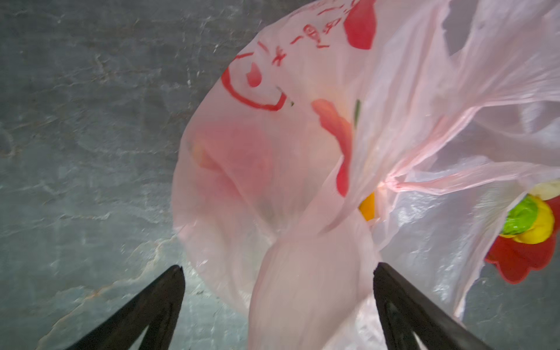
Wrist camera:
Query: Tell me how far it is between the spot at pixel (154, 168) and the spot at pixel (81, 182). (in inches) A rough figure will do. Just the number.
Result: 2
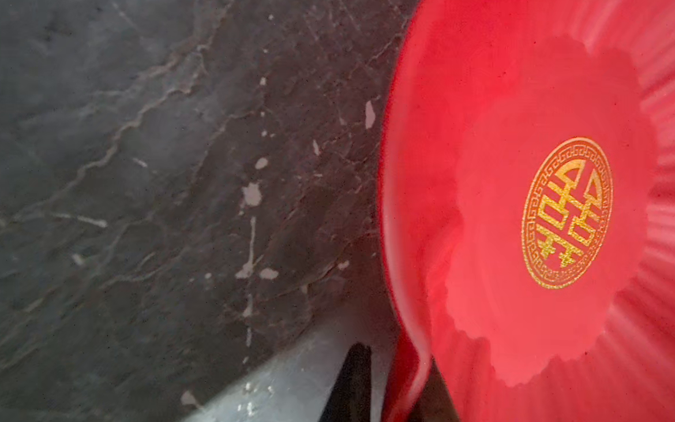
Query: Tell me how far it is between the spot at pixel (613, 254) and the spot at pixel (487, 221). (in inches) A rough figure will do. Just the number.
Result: 3
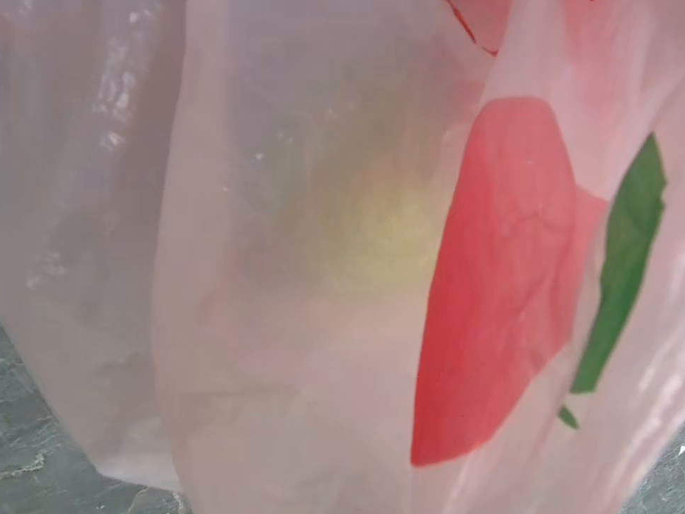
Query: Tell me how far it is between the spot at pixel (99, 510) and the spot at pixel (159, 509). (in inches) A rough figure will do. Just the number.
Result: 1
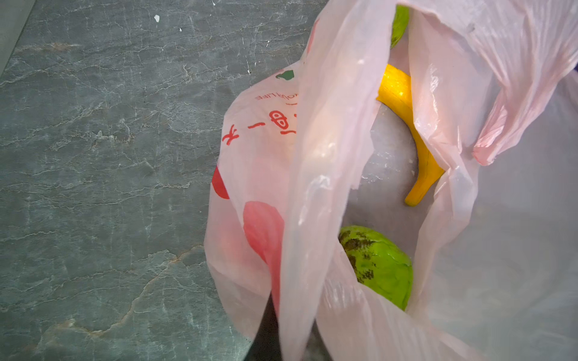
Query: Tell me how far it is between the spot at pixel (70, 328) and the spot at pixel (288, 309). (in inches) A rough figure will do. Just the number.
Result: 9
